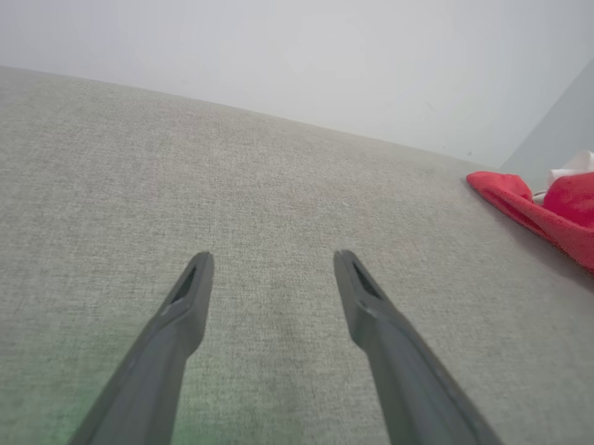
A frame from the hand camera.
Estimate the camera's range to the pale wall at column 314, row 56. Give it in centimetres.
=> 44.5 cm
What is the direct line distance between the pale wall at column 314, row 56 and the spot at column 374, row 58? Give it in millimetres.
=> 98 mm
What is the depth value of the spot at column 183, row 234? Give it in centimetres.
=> 15.9 cm
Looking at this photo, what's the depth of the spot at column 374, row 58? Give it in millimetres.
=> 470 mm
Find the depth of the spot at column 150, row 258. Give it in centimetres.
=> 14.3 cm
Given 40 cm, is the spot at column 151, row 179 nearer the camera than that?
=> yes
